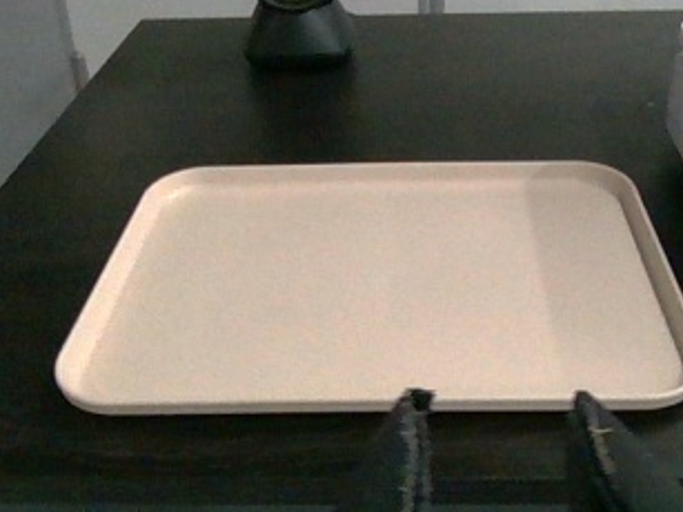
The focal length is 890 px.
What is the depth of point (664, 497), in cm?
7.8
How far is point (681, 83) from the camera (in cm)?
56.3
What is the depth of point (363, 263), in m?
0.499
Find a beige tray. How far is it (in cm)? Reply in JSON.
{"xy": [497, 286], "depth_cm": 47.6}
